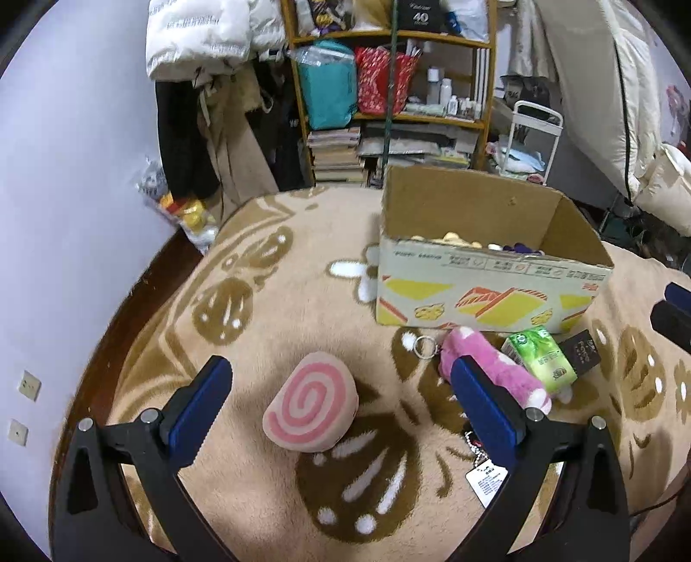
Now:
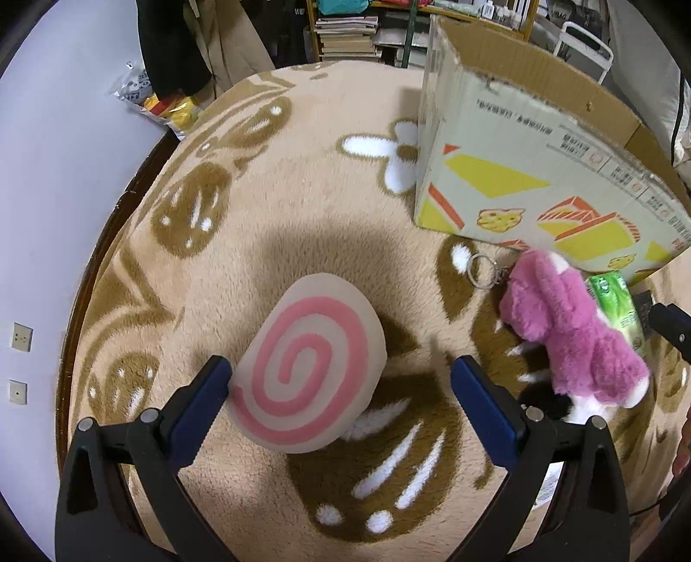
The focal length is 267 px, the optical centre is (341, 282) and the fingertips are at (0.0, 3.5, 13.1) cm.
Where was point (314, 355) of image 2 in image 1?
[316, 393]
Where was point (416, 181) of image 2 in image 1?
[378, 293]
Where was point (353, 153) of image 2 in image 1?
[337, 275]
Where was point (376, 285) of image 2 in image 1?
[352, 361]
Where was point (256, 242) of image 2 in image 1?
[274, 337]
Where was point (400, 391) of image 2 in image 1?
[370, 425]
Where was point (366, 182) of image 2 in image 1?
[345, 296]
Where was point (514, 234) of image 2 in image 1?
[444, 319]
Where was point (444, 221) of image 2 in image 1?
[394, 318]
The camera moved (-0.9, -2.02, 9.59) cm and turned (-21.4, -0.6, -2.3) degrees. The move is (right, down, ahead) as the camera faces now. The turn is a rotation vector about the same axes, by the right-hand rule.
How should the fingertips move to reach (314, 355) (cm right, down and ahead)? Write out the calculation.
In image 1: (316, 393)
Lens distortion: too large to triangulate
Depth: about 10.4 cm
Right of the camera = (x - centre x) * depth / focal length = (314 - 341) * 10.4 / 267 = -1.1 cm
Down from the camera = (y - centre y) * depth / focal length = (355 - 282) * 10.4 / 267 = 2.8 cm
From the fingertips = (right, down, depth) - fingertips = (-1.1, 2.8, 10.4) - (0.0, 3.5, 13.1) = (-1.1, -0.7, -2.7) cm
Between the fingers? maybe
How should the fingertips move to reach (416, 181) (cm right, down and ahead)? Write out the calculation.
In image 1: (378, 293)
Lens distortion: too large to triangulate
Depth: about 17.1 cm
Right of the camera: about 5.2 cm
Down from the camera: about -7.0 cm
From the fingertips = (right, down, depth) - fingertips = (5.2, -7.0, 17.1) - (0.0, 3.5, 13.1) = (5.2, -10.5, 4.0) cm
Between the fingers? no
